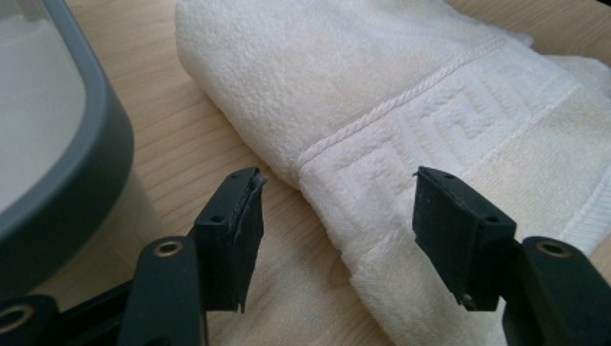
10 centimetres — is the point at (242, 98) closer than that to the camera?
No.
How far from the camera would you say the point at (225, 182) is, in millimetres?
89 millimetres.
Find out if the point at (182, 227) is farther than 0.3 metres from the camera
No.
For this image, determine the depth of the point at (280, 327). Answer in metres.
0.122 metres.
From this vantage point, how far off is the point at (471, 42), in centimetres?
16.4 centimetres.
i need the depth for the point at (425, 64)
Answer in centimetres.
14.6 centimetres.
